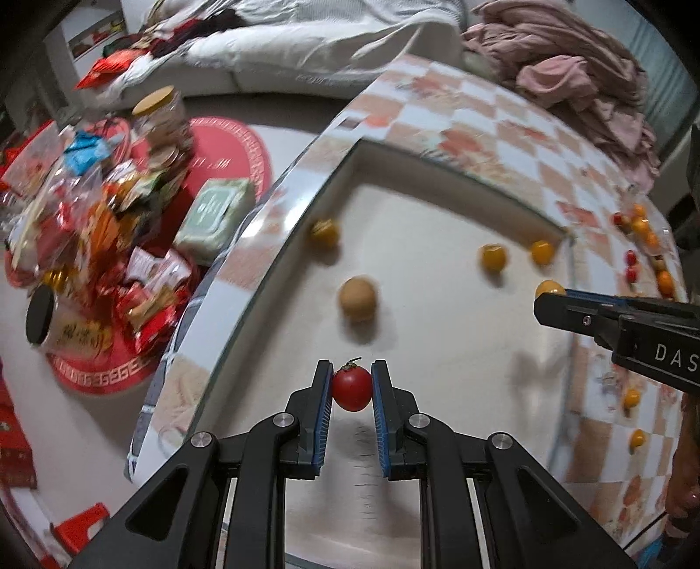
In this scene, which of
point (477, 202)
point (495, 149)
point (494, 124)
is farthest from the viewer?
point (494, 124)

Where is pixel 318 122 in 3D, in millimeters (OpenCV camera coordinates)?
(-159, -824, 1063)

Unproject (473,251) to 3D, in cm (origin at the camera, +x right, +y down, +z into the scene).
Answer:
(9.8, -3.9, 20.3)

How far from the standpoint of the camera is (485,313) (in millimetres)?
183

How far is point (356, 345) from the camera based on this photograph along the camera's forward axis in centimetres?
16.8

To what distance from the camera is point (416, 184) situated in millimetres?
222

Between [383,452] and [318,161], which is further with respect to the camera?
[318,161]

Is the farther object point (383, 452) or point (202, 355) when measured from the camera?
point (202, 355)

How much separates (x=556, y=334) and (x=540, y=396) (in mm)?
50

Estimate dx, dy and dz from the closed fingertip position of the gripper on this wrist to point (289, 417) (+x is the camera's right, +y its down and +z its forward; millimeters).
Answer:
(-20, 4, -50)

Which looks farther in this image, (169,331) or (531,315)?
(169,331)

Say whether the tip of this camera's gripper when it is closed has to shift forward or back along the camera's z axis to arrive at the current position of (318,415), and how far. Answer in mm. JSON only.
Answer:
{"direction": "back", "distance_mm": 46}

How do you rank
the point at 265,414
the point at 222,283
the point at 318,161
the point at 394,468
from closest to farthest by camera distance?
the point at 394,468, the point at 265,414, the point at 222,283, the point at 318,161

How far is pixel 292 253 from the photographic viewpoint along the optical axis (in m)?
0.171

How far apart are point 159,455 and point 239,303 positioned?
133mm

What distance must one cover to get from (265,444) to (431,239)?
0.185m

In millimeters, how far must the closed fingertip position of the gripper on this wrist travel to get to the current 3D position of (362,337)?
42

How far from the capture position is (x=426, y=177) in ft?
0.698

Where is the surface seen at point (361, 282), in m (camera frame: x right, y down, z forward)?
(0.005, -0.010, 0.160)

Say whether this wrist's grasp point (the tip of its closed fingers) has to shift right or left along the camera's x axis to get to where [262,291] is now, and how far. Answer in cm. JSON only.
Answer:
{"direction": "left", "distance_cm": 5.2}

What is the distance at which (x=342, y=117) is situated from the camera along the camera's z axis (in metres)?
0.269

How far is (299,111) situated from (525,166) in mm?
1233

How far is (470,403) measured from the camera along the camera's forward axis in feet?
0.516

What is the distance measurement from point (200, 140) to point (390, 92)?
1.704 feet

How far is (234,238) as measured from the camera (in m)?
0.205

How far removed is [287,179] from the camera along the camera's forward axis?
225 mm

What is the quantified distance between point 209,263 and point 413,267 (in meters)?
0.315
